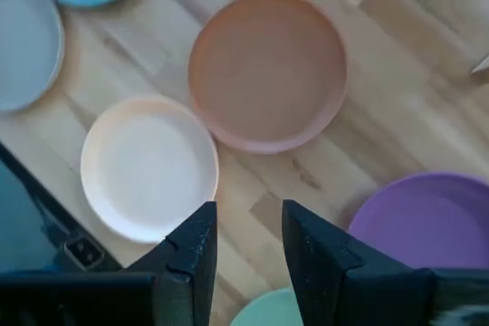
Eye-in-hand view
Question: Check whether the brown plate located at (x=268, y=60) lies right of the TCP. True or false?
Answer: true

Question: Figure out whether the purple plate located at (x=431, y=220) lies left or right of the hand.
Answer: Right, judging by the image.

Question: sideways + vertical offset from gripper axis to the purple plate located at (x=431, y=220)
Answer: You'd move 0.234 metres right and 0.126 metres down.

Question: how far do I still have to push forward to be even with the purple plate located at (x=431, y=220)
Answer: Still 0.199 metres.

